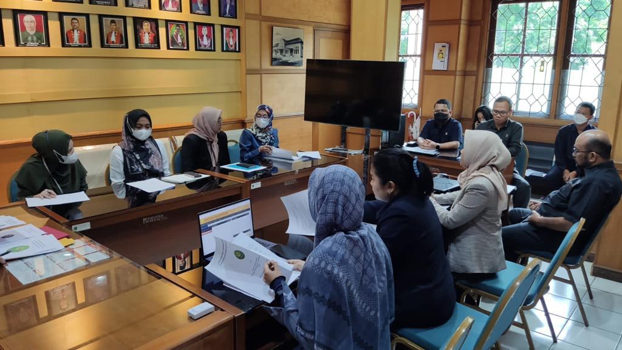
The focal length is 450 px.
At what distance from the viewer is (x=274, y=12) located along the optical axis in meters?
5.43

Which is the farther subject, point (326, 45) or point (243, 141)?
point (326, 45)

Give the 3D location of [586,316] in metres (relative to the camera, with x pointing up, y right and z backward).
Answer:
(-0.92, 1.80, -2.95)

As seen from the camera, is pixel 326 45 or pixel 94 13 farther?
pixel 326 45

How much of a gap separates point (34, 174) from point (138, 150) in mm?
803

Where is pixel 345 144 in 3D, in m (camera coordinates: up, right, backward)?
(0.37, 0.42, -5.47)

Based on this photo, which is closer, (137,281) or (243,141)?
(137,281)

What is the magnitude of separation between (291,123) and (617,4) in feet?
12.1

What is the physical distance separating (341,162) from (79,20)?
254 cm

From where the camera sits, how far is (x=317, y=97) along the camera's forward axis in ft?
14.0

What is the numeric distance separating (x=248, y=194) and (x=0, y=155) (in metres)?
2.15

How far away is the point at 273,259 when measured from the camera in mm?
1662

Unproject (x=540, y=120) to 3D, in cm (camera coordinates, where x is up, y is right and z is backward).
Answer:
(78, 325, -639)

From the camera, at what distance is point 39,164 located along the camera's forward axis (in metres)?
2.61

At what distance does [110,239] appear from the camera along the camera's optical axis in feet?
7.52

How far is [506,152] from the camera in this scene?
2383 millimetres

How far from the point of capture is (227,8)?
501 cm

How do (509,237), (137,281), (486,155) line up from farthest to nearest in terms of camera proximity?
(509,237)
(486,155)
(137,281)

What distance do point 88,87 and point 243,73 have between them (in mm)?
1793

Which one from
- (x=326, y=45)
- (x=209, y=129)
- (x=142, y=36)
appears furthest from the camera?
(x=326, y=45)

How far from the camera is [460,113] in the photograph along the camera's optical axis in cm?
705

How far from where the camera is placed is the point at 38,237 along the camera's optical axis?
179cm

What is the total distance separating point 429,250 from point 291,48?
14.5 feet
